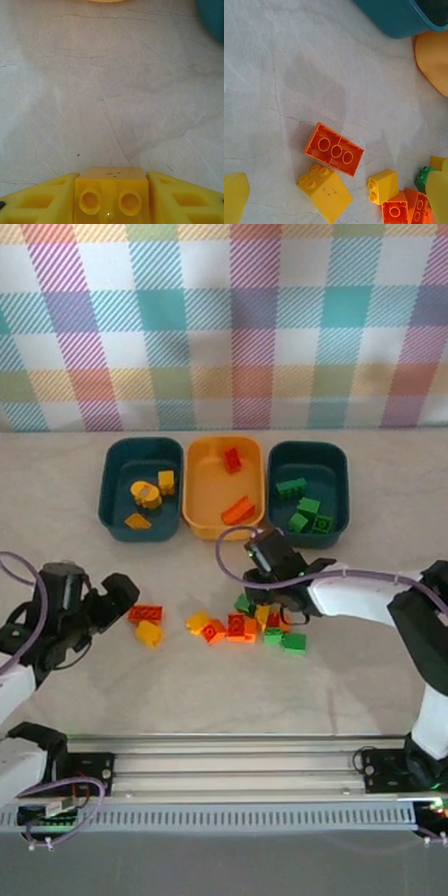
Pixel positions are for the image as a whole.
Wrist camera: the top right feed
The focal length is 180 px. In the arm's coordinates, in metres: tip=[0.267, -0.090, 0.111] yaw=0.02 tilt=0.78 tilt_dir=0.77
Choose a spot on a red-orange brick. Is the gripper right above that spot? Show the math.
Red-orange brick: pixel (333, 149)
Spot straight below the gripper: (277, 155)
Offset right in the image ≈ 0.052 m
Offset up in the image ≈ 0.003 m
Image right, in the arm's axes = (cos(yaw), sin(yaw)) = (cos(0.02), sin(0.02)) = (1.000, 0.020)
Image up, in the arm's axes = (-sin(yaw), cos(yaw)) = (-0.020, 1.000)
Move = offset right × image right + offset up × image up = 0.052 × (1.000, 0.020) + 0.003 × (-0.020, 1.000) = (0.052, 0.004) m
Target = tip + move = (0.267, -0.090) + (0.052, 0.004) = (0.319, -0.086) m
Length of the move = √(0.052² + 0.004²) = 0.052 m
Lined up (within 0.02 m)? 0.052 ≥ 0.02, so no
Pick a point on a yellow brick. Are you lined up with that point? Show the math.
Yellow brick: pixel (324, 191)
Spot straight below the gripper: (277, 155)
Offset right in the image ≈ 0.032 m
Offset up in the image ≈ -0.031 m
Image right, in the arm's axes = (cos(yaw), sin(yaw)) = (cos(0.02), sin(0.02)) = (1.000, 0.020)
Image up, in the arm's axes = (-sin(yaw), cos(yaw)) = (-0.020, 1.000)
Move = offset right × image right + offset up × image up = 0.032 × (1.000, 0.020) + (-0.031) × (-0.020, 1.000) = (0.033, -0.030) m
Target = tip + move = (0.267, -0.090) + (0.033, -0.030) = (0.300, -0.120) m
Length of the move = √(0.033² + (-0.030)²) = 0.045 m
Lined up (within 0.02 m)? 0.045 ≥ 0.02, so no
